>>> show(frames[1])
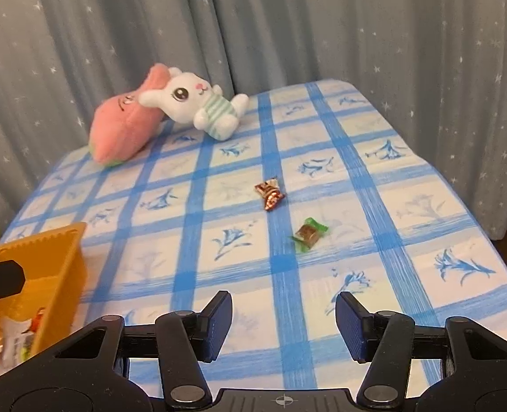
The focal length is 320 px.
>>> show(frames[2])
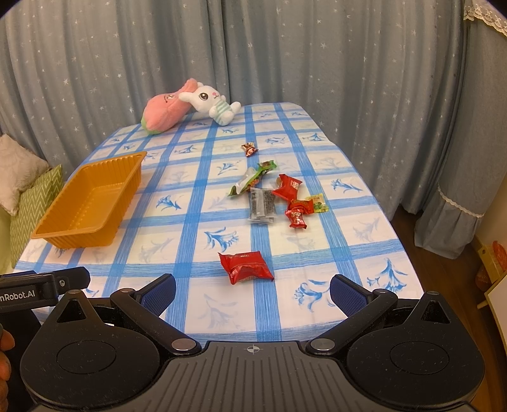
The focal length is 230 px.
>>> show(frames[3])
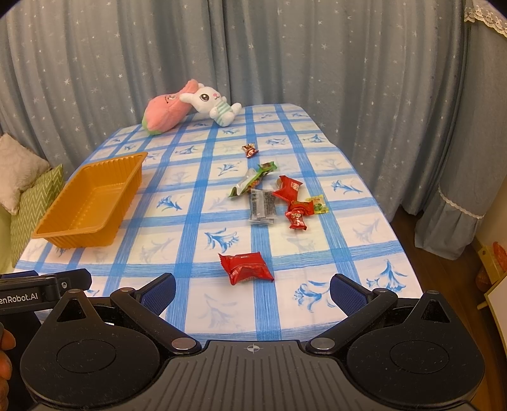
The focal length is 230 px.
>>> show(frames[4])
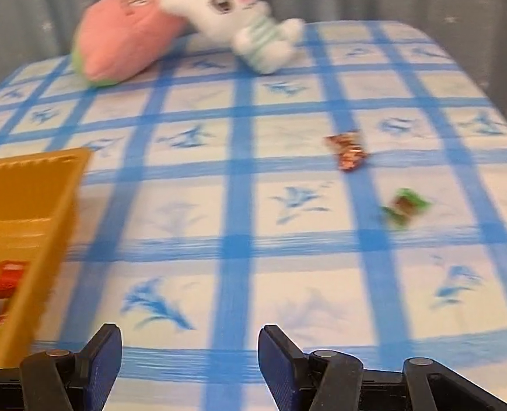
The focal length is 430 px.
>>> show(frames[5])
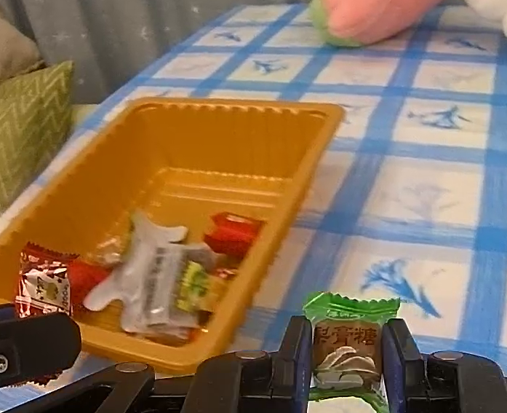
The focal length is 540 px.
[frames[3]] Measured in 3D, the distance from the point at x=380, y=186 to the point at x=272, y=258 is 118.3 cm.
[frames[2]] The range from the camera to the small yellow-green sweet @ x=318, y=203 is 40.1 cm.
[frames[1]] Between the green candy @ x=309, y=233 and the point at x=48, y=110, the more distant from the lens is the point at x=48, y=110.
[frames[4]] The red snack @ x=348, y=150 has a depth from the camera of 43.5 cm.
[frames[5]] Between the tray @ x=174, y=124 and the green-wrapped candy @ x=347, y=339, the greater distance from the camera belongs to the tray.
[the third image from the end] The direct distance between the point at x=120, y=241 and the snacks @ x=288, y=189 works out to 32.4 cm.
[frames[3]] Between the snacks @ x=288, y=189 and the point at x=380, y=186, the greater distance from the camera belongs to the point at x=380, y=186.
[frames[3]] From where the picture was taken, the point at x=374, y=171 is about 121.6 cm away.
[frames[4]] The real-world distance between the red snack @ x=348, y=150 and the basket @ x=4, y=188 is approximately 35.3 cm.
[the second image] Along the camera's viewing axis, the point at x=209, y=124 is 75.4 cm out.
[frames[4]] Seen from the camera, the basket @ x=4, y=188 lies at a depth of 39.3 cm.
